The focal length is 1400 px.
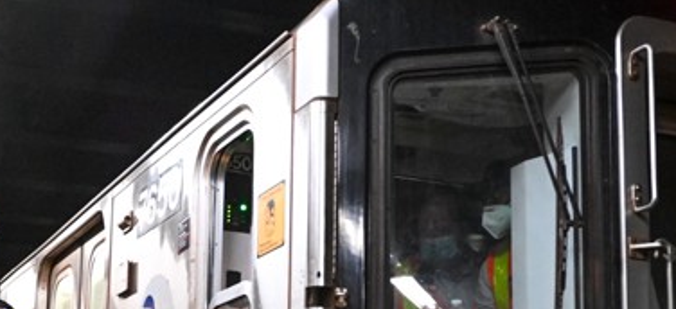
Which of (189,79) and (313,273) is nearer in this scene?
(313,273)

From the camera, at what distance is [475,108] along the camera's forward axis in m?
3.87

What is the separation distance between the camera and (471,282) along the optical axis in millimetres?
3768

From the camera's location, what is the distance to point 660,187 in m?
4.36

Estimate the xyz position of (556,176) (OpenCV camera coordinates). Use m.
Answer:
(0.56, 0.06, 3.73)

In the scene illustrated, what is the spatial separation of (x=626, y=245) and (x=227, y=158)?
4.59ft

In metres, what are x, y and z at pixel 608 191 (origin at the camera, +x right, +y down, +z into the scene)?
(0.70, 0.10, 3.76)

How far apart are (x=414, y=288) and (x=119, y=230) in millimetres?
2239

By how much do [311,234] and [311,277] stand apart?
114 mm

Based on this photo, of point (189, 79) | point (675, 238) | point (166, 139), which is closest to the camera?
point (675, 238)

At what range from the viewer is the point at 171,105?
39.9 ft

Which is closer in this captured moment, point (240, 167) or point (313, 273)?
point (313, 273)

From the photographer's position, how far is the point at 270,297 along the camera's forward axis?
385cm

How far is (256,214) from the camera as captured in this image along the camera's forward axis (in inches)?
159

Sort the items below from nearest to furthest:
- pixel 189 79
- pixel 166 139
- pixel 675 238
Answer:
pixel 675 238 → pixel 166 139 → pixel 189 79

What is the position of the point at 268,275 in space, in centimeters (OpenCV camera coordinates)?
(-19, 34, 388)

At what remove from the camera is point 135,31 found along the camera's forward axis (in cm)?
1058

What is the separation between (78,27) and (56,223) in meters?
7.32

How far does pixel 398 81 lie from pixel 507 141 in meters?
0.34

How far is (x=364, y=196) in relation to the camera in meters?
3.72

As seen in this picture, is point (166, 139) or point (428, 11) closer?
point (428, 11)

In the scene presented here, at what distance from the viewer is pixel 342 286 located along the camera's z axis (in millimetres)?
3646

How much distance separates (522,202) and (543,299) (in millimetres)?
268
